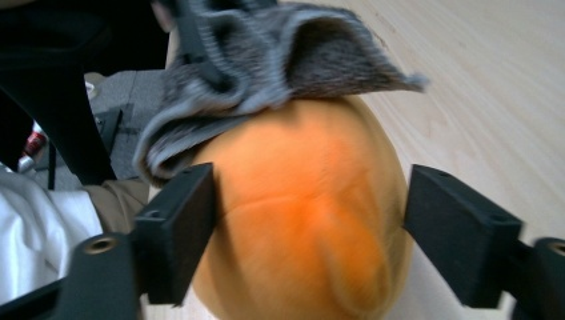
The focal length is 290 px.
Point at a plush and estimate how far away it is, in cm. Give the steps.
Location: (307, 256)
Edges: (219, 208), (404, 208)
Apparent size = 404 - 219 = 185 px
Physical size ≈ 6.3 cm
Distance from the camera = focal length · physical size / apparent size = 290 · 6.3 / 185 = 9.9 cm
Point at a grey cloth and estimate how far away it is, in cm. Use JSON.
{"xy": [293, 50], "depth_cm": 11.0}
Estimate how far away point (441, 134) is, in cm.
24.5
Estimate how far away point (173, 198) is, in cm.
7.2
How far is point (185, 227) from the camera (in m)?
0.07
